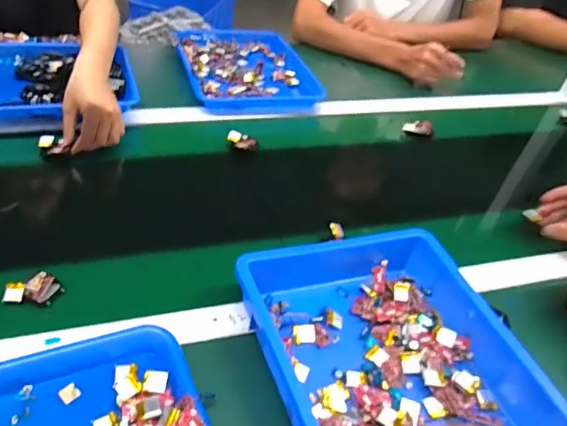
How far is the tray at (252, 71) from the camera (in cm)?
95.2
